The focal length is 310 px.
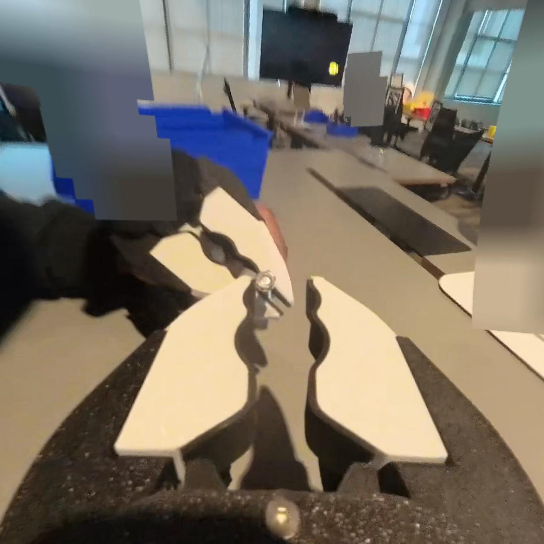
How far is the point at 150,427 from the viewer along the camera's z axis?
63mm

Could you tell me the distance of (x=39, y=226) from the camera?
27.6cm

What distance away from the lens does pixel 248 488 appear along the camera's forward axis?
169 mm

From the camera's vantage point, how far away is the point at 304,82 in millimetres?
3948

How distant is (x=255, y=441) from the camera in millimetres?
193

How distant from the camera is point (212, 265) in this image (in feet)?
0.63

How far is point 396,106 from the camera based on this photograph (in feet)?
14.19

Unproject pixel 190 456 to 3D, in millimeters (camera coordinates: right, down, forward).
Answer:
(-17, 38, 60)

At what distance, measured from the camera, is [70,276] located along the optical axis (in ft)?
0.91

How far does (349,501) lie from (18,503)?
0.184 feet

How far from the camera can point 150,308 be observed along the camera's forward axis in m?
0.29

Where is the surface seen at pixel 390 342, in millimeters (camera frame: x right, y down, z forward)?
(34, 21, 87)

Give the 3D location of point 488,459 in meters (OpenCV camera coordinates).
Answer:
(0.042, 0.037, 0.056)

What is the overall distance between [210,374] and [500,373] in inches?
11.40

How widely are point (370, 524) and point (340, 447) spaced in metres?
0.02
